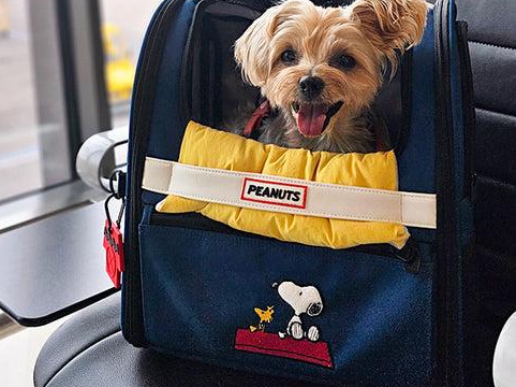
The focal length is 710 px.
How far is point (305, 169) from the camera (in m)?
0.855
